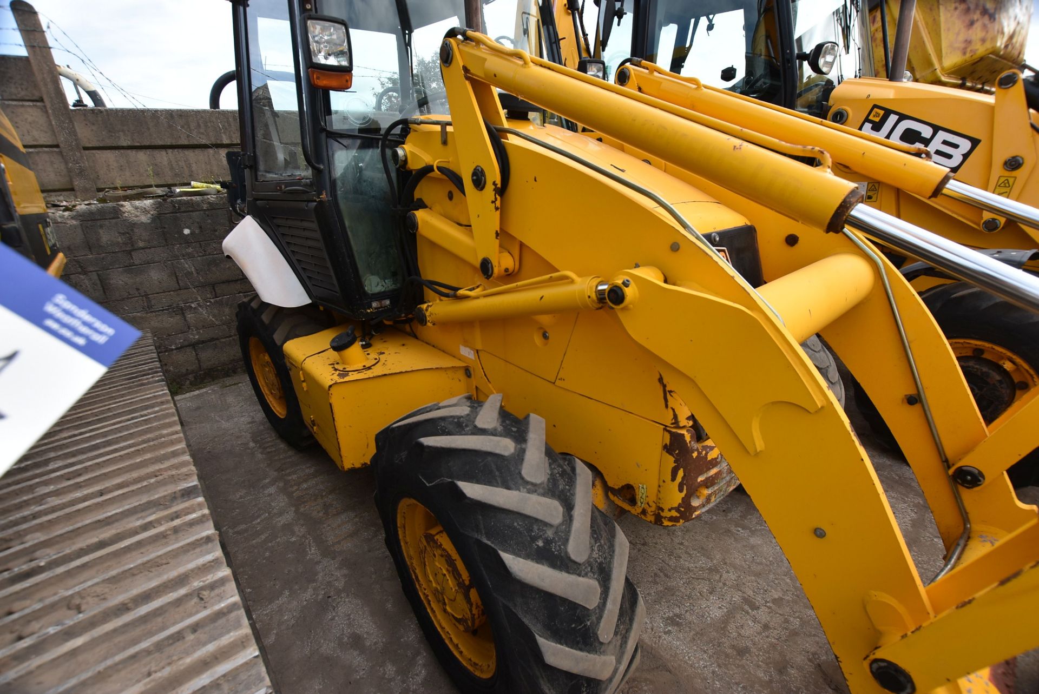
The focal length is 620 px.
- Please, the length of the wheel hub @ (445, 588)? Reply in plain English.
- About 0.49 meters, I think.
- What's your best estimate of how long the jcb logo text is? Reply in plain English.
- around 0.44 meters
